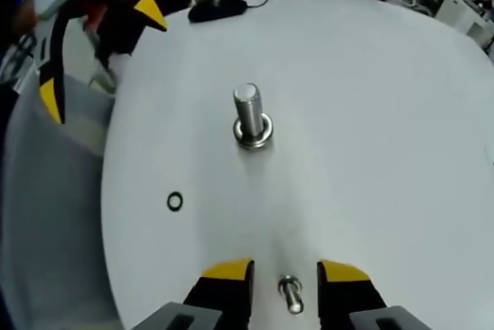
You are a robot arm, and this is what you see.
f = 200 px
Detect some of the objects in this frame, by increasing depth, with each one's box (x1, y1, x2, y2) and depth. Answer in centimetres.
1. metal washer: [278, 275, 303, 297], 15.4 cm
2. large silver bolt: [233, 83, 273, 149], 16.2 cm
3. metal washer: [233, 113, 273, 149], 17.6 cm

